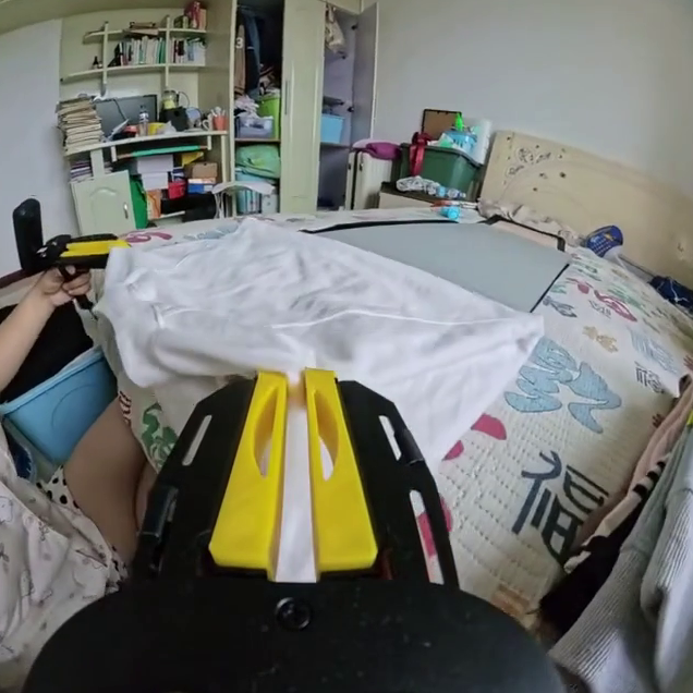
What distance separates the spot at pixel x=549, y=489 from the camera, in metres? No need to be exact. Digits only.
Answer: 0.2
What distance separates the spot at pixel x=171, y=149 from the camera, in metres? No need to be exact. Digits only.
Answer: 2.2
What distance separates the spot at pixel x=469, y=122 from the camera, in metres? No need to be exact. Digits only.
Answer: 2.4
